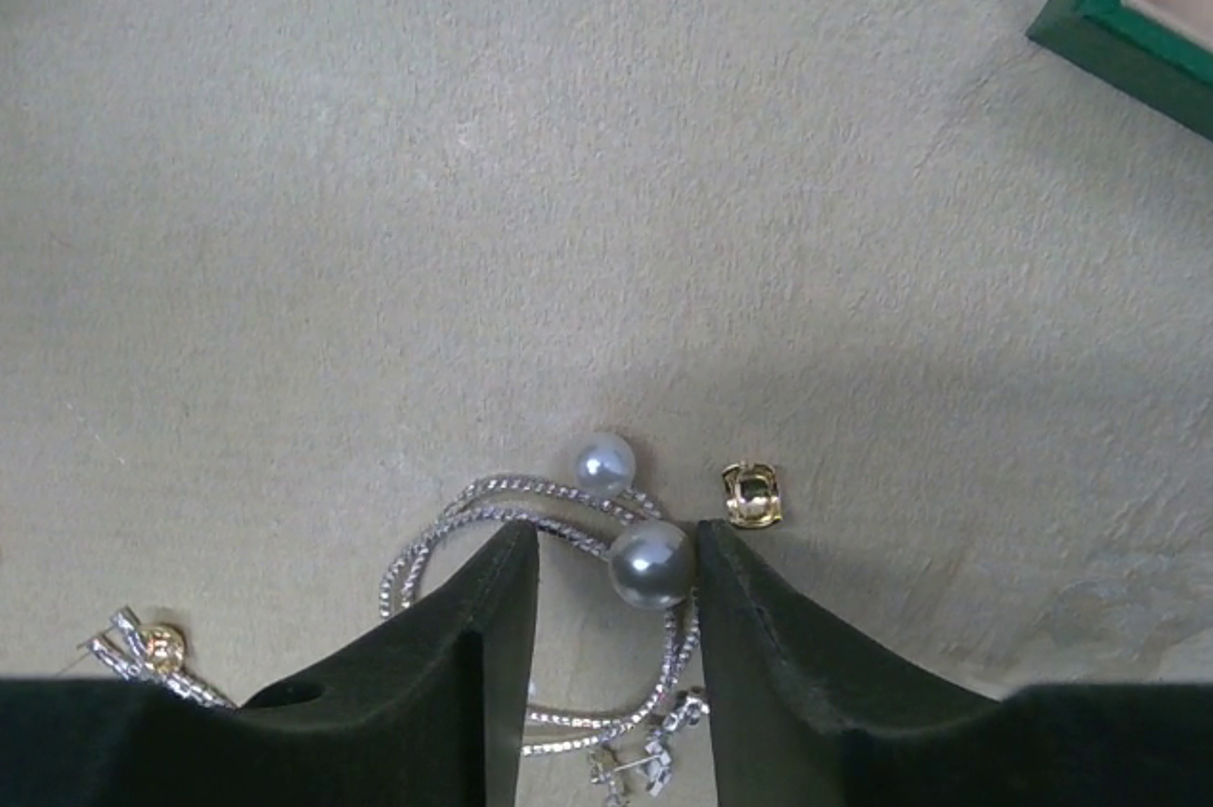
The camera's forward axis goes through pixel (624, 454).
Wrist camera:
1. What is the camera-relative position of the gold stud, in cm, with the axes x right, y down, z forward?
[2.3, 0.7, 14.7]
